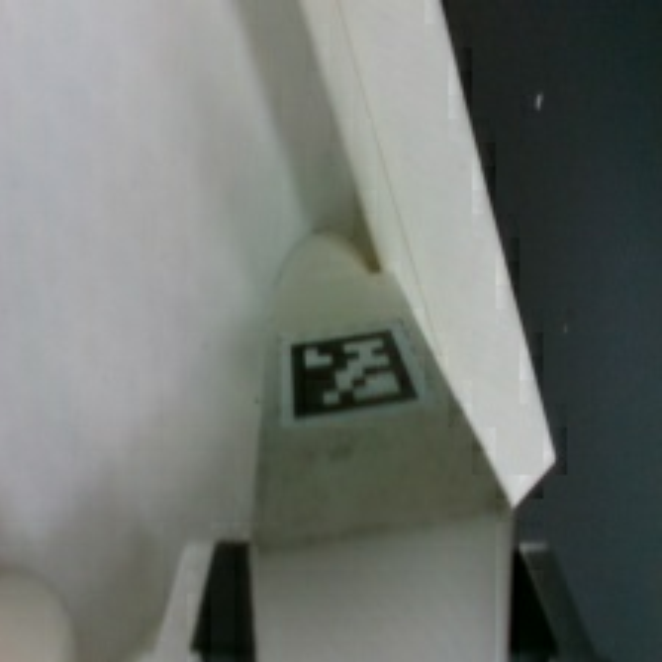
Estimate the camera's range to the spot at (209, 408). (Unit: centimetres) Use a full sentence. Relative to the camera, the spot at (209, 408) sits at a depth of 14.2 centimetres.
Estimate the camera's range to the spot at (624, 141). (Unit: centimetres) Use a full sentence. Relative to the camera, the spot at (624, 141) sits at a depth of 14.5 centimetres.
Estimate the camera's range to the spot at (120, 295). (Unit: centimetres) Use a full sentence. Relative to the camera, the spot at (120, 295) sits at a depth of 13.4 centimetres.
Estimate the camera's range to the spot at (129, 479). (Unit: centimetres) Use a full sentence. Relative to the camera, the spot at (129, 479) sits at a depth of 14.4 centimetres.
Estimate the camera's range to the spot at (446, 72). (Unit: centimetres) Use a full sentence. Relative to the camera, the spot at (446, 72) sits at a depth of 10.6 centimetres.
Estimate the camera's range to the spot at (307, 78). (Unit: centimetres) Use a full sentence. Relative to the camera, the spot at (307, 78) sits at a depth of 12.8 centimetres.
